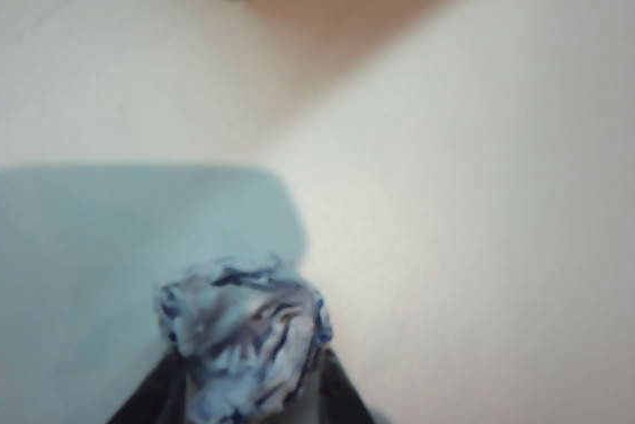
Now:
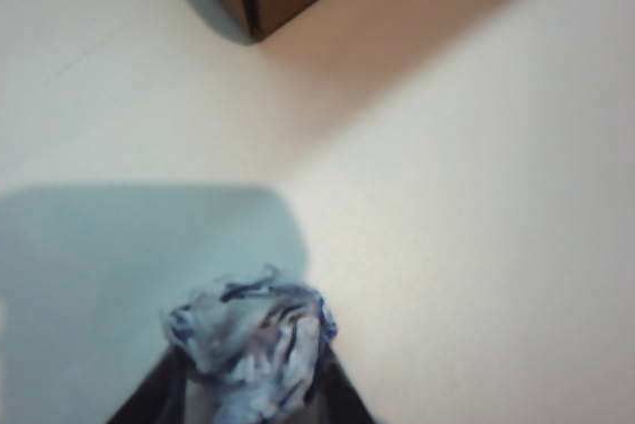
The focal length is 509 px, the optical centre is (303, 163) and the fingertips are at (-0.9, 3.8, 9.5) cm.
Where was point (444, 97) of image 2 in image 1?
[437, 61]
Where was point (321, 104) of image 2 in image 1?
[310, 65]
